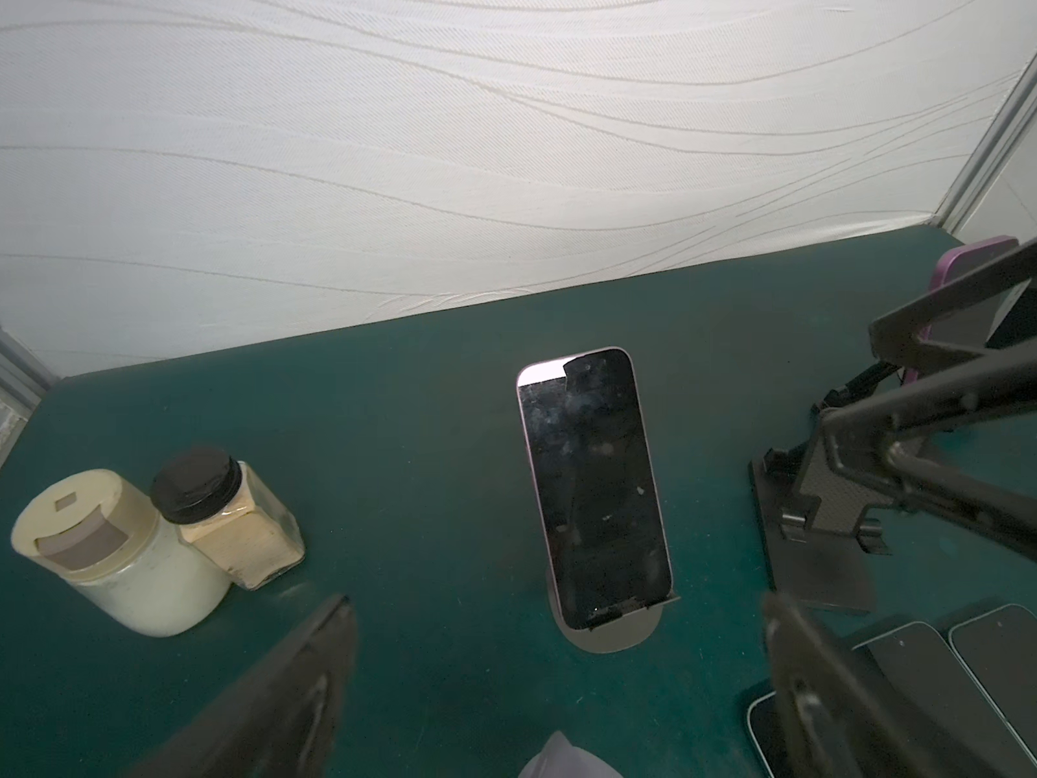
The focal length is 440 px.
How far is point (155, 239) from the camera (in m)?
0.407
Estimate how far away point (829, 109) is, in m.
0.508
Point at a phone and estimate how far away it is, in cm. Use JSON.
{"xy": [592, 484], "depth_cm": 25.2}
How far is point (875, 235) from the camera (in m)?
0.640
